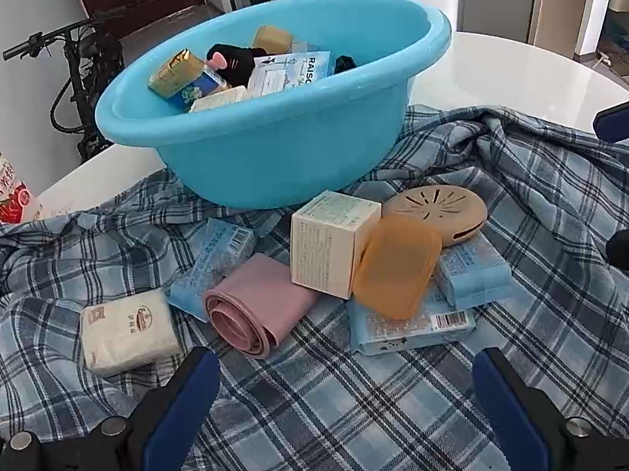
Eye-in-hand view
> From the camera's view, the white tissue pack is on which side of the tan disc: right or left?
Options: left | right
left
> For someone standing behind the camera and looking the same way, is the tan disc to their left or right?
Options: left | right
right
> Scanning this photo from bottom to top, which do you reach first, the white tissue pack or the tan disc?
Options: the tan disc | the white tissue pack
the white tissue pack
